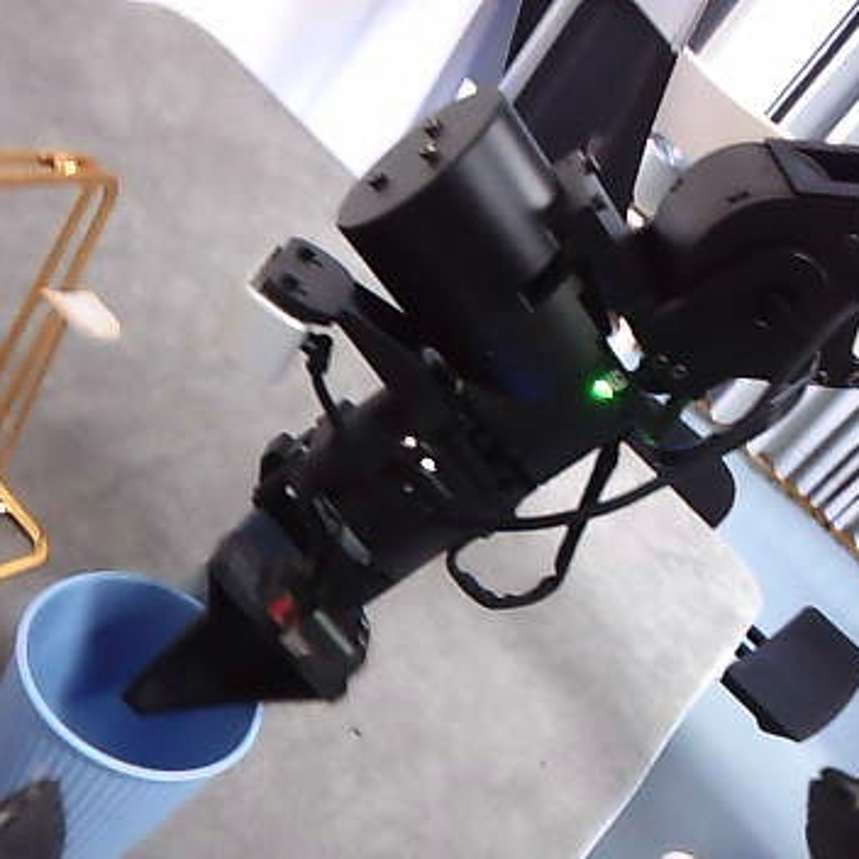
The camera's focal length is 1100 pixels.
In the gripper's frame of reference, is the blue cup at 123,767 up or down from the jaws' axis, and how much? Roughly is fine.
Down by 10 cm

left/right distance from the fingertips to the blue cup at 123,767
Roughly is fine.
Left by 9 cm

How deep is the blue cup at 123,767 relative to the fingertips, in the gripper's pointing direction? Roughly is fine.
~18 cm

